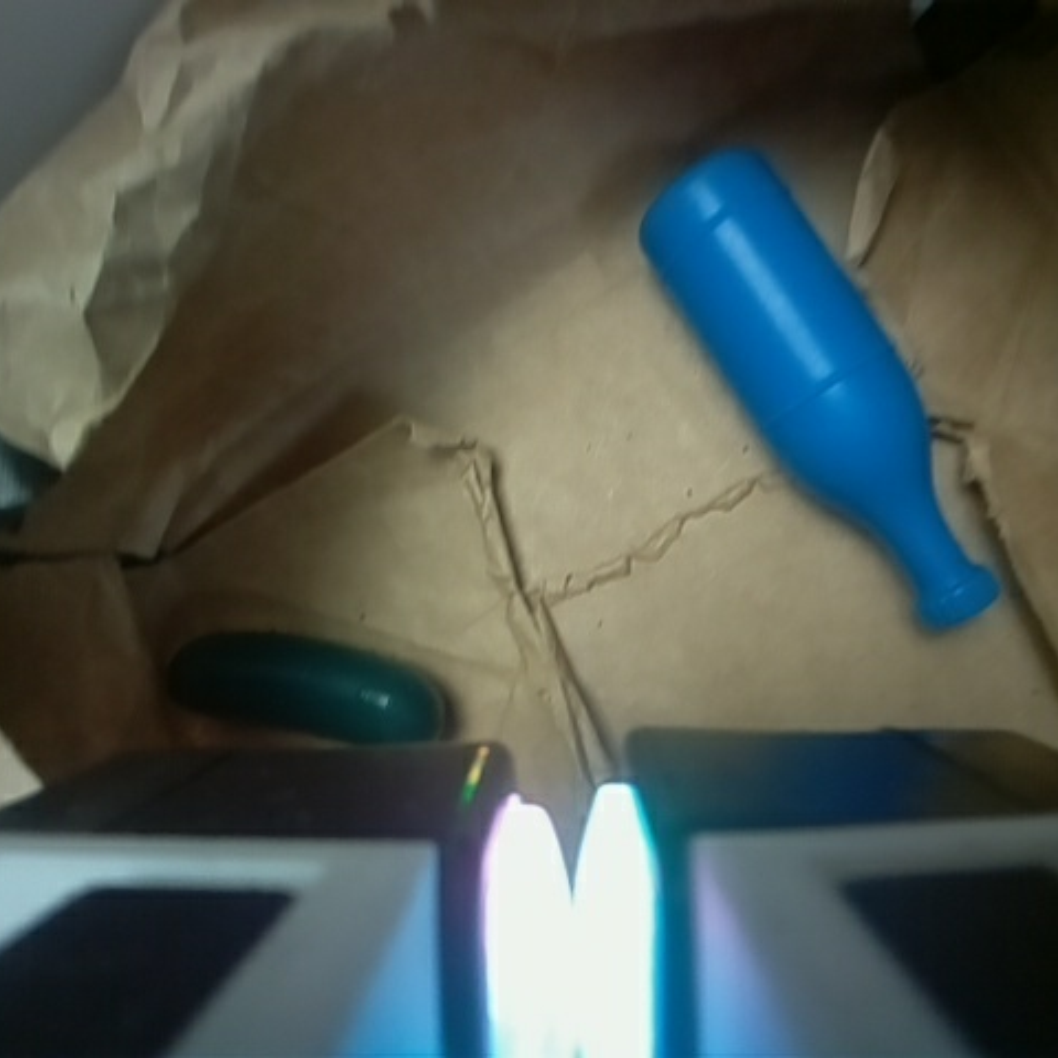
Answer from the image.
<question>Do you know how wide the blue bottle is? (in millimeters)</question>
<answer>30</answer>
